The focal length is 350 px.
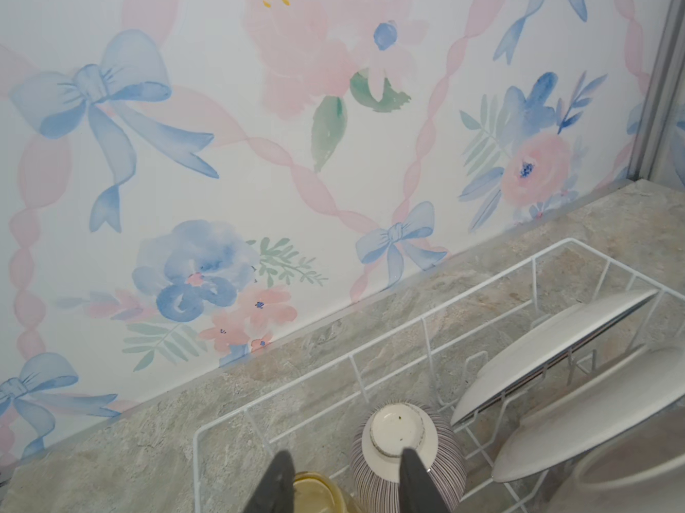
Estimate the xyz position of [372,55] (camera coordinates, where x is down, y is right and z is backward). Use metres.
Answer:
(-0.229, 0.037, -0.433)

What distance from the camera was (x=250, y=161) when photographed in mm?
437

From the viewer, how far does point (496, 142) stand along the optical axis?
54.9 centimetres

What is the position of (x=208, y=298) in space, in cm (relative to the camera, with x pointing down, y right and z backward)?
(5.8, -19.1, -49.5)

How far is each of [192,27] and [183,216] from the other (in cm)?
19.2

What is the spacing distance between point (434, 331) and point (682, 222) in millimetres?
423

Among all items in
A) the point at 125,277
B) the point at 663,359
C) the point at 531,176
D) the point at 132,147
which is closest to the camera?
the point at 663,359

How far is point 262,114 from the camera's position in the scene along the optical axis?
0.419 m

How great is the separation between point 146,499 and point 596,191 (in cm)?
83.9

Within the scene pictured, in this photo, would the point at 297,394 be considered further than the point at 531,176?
No

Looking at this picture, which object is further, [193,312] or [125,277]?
[193,312]

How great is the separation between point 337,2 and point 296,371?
43.2 centimetres

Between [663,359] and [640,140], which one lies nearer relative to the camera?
[663,359]

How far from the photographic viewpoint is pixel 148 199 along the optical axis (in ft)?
1.362

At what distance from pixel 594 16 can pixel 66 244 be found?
757mm

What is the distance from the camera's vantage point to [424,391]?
416mm

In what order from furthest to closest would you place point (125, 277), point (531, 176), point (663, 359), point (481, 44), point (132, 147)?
point (531, 176)
point (481, 44)
point (125, 277)
point (132, 147)
point (663, 359)

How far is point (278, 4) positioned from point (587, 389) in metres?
0.436

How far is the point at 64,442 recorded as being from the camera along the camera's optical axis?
0.504 m

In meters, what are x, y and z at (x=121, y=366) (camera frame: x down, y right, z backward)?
(0.148, -0.316, -0.493)

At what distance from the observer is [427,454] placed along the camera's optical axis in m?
0.294

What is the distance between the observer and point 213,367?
1.793ft

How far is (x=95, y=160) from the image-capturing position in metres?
0.381
